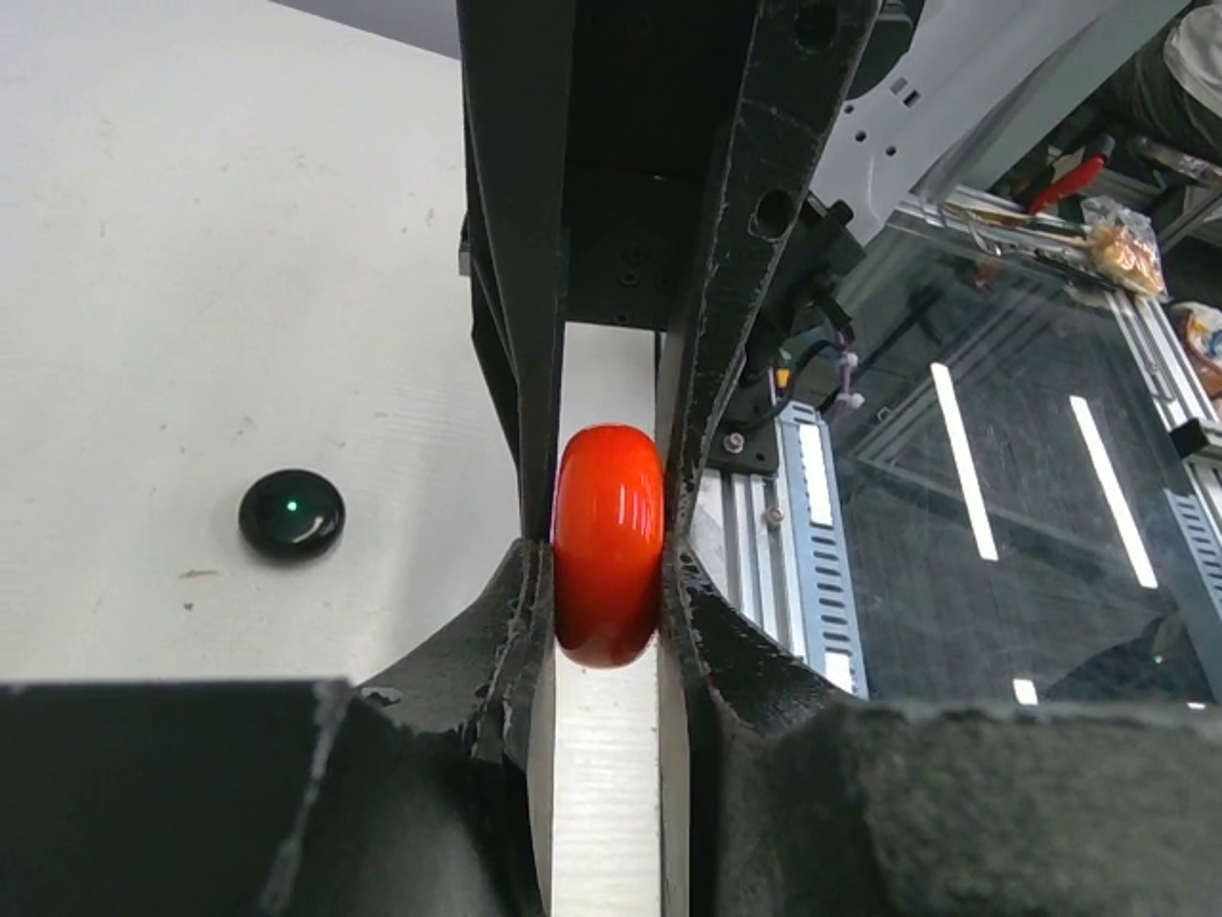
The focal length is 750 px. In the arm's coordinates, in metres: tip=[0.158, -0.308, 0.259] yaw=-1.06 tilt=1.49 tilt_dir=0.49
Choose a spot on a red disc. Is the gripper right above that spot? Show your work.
Red disc: at (608, 491)
Spot straight below the gripper: (461, 797)
Gap right in the image: about -0.006 m (as if seen from straight overhead; perspective puts the point's pixel right of the landing spot)
Gap up in the image: about 0.002 m
Image right, in the arm's axes = (cos(yaw), sin(yaw)) = (cos(-1.06), sin(-1.06)) = (0.489, -0.872)
Image up, in the arm's axes = (-sin(yaw), cos(yaw)) = (0.872, 0.489)
Move = gap right * image right + gap up * image up = -0.006 * (0.489, -0.872) + 0.002 * (0.872, 0.489) = (-0.001, 0.006) m
Goal = tip + move = (0.158, -0.308) + (-0.001, 0.006) = (0.157, -0.302) m
Length of the move = sqrt((-0.001)^2 + 0.006^2) = 0.006 m
Lined up (within 0.02 m)? 0.006 < 0.02, so yes
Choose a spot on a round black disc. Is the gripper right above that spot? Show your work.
Round black disc: at (291, 514)
Spot straight below the gripper: (461, 797)
Gap right in the image: about -0.101 m
Gap up in the image: about 0.115 m
Image right, in the arm's axes = (cos(yaw), sin(yaw)) = (cos(-1.06), sin(-1.06)) = (0.489, -0.872)
Image up, in the arm's axes = (-sin(yaw), cos(yaw)) = (0.872, 0.489)
Move = gap right * image right + gap up * image up = -0.101 * (0.489, -0.872) + 0.115 * (0.872, 0.489) = (0.051, 0.144) m
Goal = tip + move = (0.158, -0.308) + (0.051, 0.144) = (0.209, -0.164) m
Length of the move = sqrt(0.051^2 + 0.144^2) = 0.153 m
Lined up (within 0.02 m)? 0.153 >= 0.02, so no
